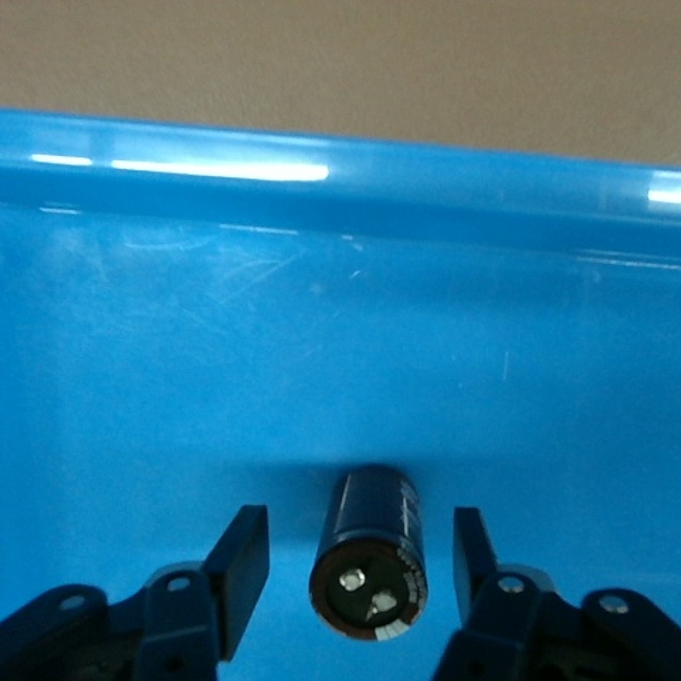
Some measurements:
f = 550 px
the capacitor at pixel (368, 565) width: 26 millimetres
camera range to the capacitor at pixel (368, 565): 135 millimetres
